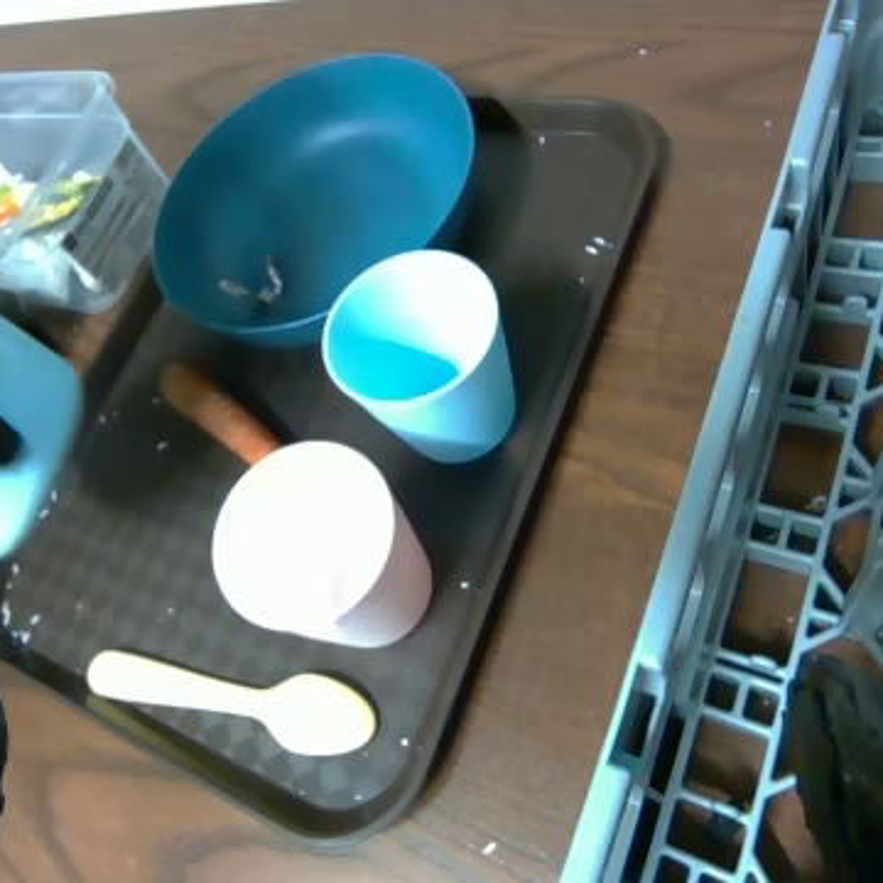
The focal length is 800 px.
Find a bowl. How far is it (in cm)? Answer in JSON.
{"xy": [320, 185], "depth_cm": 50.6}
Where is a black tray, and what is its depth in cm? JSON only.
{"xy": [106, 584], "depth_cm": 43.9}
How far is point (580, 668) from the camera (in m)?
0.330
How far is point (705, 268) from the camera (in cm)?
39.0
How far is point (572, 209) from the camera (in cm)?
43.3
